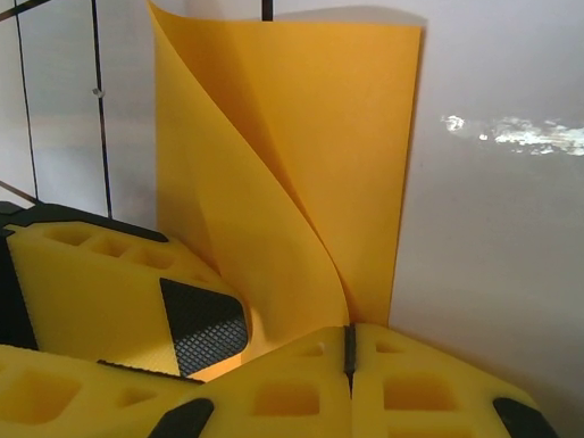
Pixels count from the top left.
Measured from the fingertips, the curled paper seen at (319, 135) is 2 inches away.
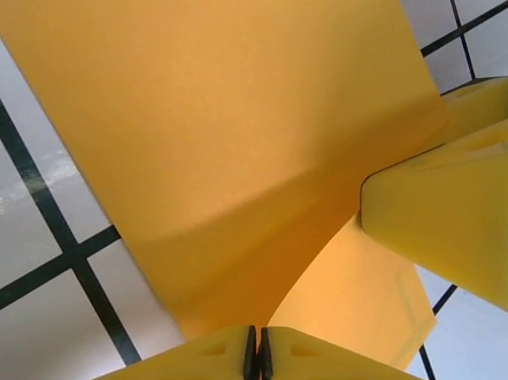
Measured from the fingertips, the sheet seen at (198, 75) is 3 inches away.
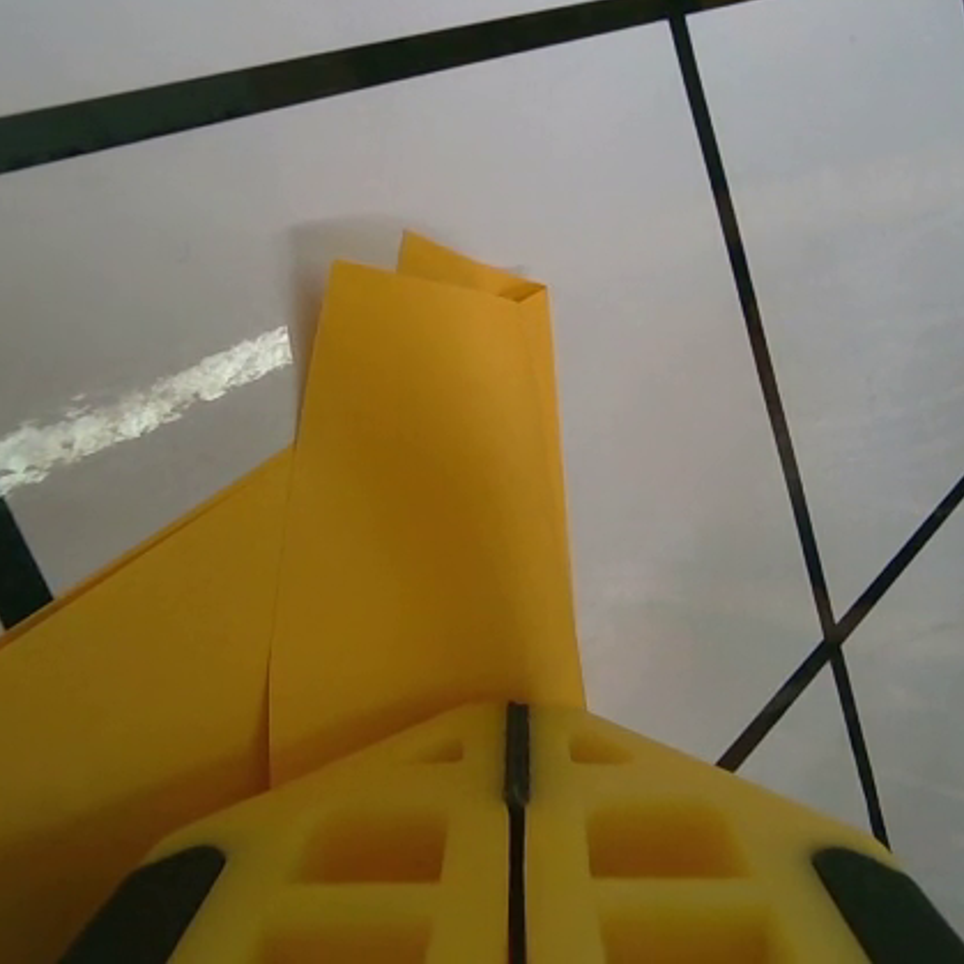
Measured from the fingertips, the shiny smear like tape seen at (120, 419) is 2 inches away.
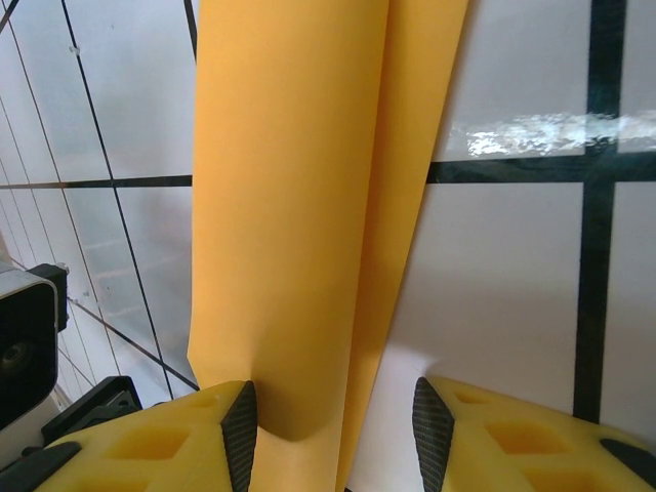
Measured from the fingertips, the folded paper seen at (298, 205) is 2 inches away.
